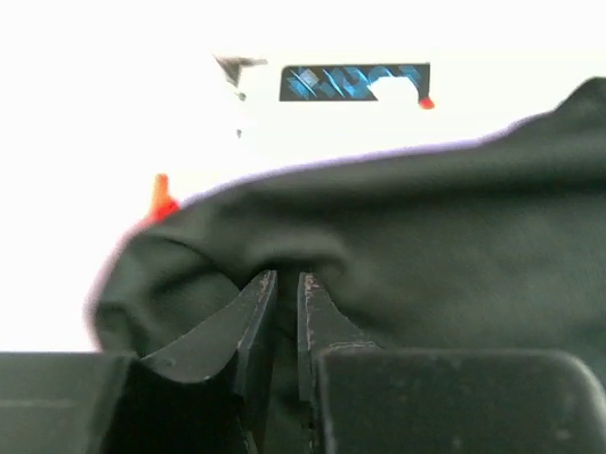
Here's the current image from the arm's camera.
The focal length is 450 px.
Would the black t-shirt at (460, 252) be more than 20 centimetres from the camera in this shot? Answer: no
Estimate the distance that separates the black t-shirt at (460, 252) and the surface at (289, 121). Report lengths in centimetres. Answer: 19.4 centimetres
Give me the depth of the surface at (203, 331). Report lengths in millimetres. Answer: 93 millimetres
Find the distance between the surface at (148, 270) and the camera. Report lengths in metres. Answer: 0.132 metres
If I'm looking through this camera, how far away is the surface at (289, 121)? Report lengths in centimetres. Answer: 31.8 centimetres
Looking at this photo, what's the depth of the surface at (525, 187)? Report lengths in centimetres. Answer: 15.1 centimetres
